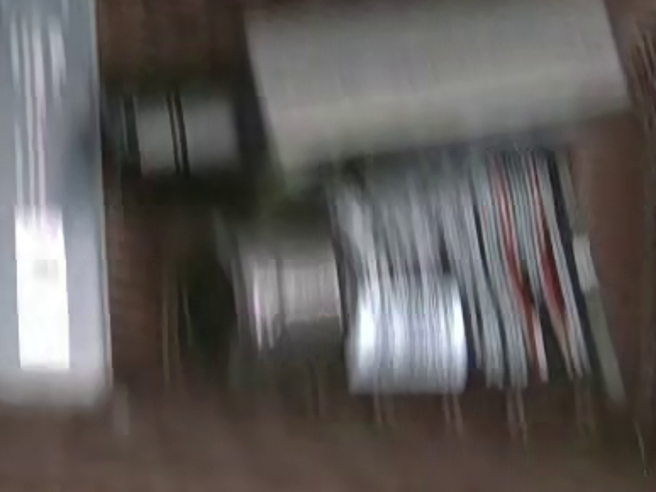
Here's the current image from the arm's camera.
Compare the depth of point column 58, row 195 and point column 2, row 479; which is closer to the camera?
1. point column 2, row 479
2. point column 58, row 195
1
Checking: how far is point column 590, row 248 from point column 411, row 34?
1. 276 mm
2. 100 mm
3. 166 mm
2
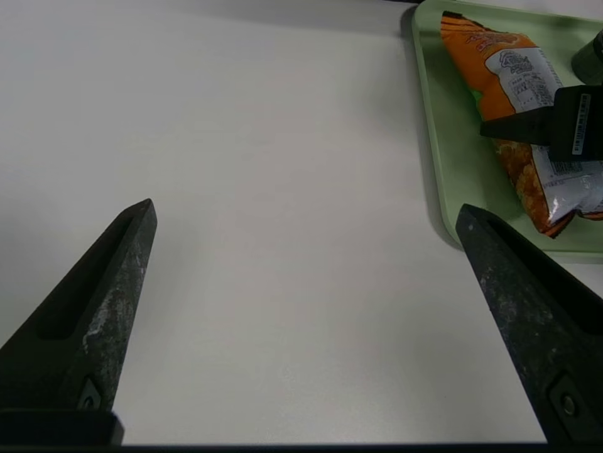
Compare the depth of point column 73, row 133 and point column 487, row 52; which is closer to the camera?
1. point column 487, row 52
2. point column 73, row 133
2
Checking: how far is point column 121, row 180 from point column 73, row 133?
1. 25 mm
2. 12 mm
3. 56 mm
3
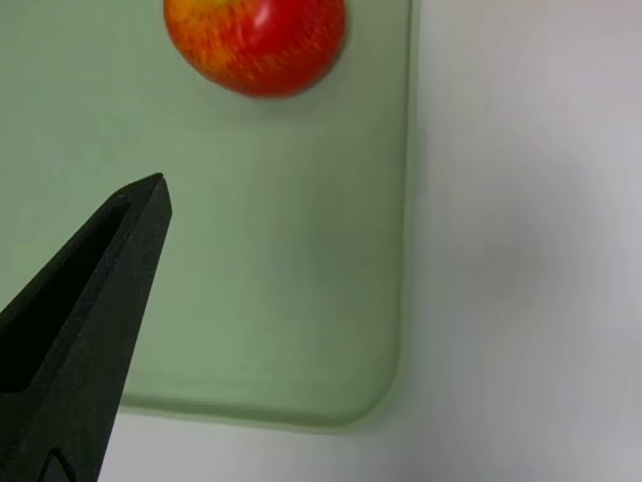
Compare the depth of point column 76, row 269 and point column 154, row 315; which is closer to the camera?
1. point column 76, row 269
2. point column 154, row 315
1
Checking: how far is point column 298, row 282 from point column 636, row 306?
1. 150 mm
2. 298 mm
1
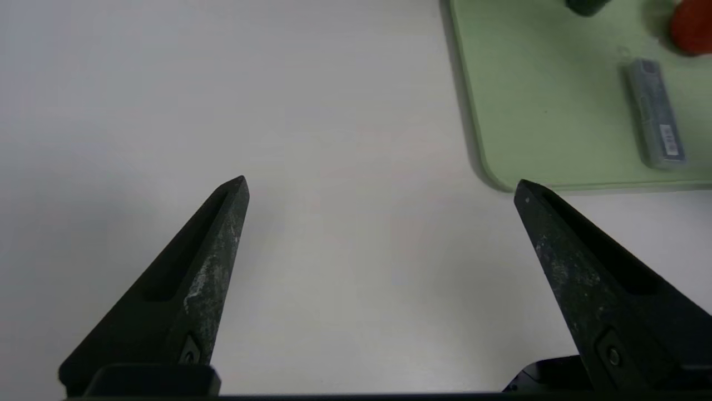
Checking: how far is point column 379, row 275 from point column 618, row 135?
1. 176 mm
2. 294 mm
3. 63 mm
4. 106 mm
2
